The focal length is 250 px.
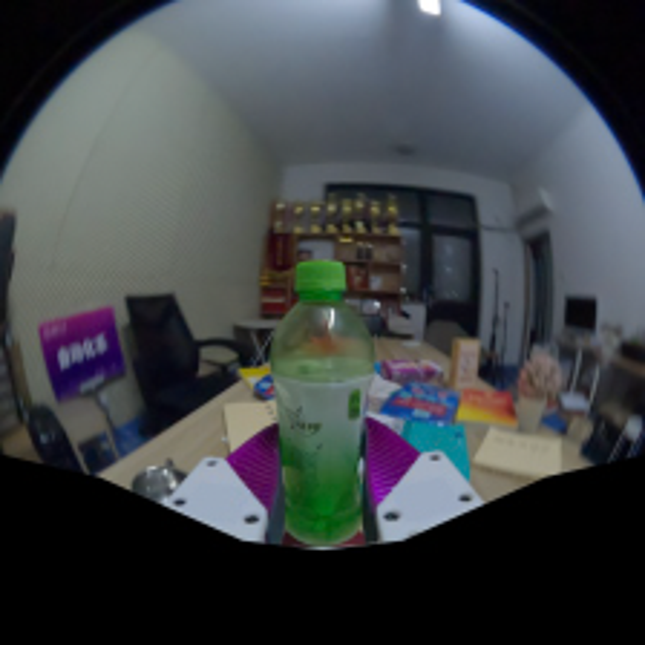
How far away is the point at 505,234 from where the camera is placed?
2925 mm

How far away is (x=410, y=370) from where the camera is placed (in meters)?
0.754

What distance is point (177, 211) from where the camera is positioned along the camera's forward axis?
61.56 inches

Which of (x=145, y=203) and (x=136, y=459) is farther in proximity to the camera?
(x=145, y=203)

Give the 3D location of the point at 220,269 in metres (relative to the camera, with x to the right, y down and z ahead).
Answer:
(-1.015, -0.507, 2.280)

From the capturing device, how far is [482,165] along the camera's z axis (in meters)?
2.511

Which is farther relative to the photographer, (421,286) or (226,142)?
(421,286)

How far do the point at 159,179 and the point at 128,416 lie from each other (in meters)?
1.650

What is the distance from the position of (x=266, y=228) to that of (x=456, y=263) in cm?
268.1

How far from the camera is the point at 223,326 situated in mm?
2420

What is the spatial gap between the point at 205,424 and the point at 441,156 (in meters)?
3.794

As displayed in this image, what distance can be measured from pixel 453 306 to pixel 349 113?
9.268ft

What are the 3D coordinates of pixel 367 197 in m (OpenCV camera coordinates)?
(0.617, -1.779, 3.272)

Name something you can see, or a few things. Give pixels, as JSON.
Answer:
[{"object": "clear green plastic bottle", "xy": [321, 404]}, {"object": "cluttered table", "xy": [534, 453]}]

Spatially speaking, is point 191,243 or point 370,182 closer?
point 191,243

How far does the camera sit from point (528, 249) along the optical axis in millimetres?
2740

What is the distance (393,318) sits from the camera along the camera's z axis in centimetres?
275.9

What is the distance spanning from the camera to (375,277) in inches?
121.41
